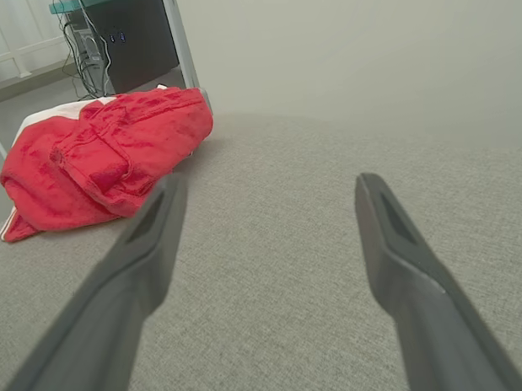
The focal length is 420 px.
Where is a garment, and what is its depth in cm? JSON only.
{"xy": [88, 161], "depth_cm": 34.8}
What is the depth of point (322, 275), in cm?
26.1
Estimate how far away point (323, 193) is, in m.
0.347
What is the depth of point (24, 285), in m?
0.329
